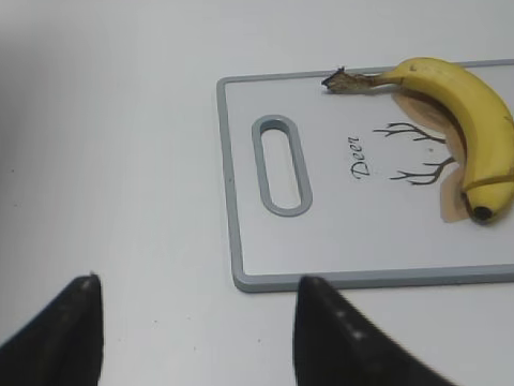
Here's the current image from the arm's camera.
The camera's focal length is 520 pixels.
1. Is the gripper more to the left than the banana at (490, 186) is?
yes
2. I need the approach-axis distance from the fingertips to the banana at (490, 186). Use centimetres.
26.1
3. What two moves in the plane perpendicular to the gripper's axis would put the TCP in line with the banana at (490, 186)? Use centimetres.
right: 21.8; down: 7.1
